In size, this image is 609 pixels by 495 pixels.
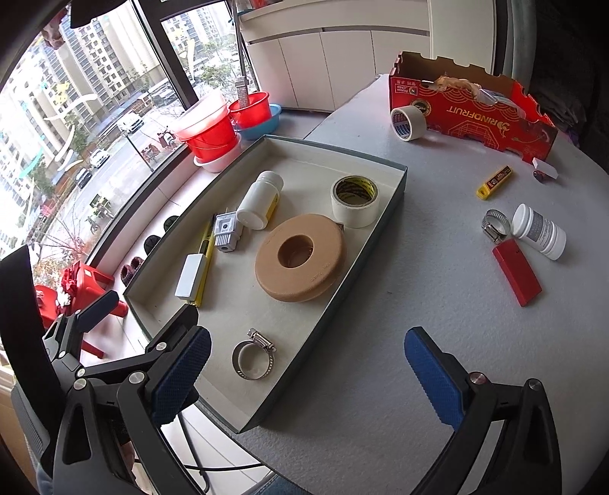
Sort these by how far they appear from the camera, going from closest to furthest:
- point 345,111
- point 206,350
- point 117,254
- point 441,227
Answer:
point 206,350, point 441,227, point 345,111, point 117,254

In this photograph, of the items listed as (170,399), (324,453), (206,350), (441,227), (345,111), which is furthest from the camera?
(345,111)

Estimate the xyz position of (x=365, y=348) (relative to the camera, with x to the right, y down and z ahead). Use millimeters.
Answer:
(47, 72, 178)

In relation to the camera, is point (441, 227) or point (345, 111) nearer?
point (441, 227)

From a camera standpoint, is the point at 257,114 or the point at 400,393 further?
the point at 257,114

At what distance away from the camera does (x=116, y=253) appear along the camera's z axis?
1094 millimetres

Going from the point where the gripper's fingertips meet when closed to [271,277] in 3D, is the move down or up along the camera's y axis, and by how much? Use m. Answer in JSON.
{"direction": "up", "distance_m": 0.022}

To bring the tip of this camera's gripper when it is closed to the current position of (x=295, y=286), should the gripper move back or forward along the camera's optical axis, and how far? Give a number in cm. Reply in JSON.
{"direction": "forward", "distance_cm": 5.2}

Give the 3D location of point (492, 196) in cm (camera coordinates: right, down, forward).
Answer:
(23.3, -8.1, 22.0)

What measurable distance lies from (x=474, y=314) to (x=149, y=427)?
23.1 centimetres

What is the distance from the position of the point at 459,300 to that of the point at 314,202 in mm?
182

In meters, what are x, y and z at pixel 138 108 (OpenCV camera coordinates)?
(-1.014, -0.910, 0.906)

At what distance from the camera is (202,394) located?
15.7 centimetres

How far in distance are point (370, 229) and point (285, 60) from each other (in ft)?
4.766

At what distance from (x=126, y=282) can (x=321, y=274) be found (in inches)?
44.06

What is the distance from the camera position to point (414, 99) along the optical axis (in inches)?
10.43

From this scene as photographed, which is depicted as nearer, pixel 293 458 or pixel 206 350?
pixel 206 350

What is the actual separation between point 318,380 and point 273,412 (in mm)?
48

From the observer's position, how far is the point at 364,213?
20.8 centimetres

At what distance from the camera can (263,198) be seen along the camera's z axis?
230 millimetres

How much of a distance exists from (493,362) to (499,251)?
108 mm

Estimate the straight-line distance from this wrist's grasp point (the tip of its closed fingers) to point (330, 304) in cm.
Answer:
4.0

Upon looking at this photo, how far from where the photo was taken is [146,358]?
97mm

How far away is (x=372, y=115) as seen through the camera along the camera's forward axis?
0.344 m

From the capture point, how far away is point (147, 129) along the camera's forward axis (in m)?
1.029

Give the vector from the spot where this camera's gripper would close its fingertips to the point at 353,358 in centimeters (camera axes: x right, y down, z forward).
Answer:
(3.6, 4.3, 4.7)

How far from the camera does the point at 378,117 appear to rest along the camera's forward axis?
338mm
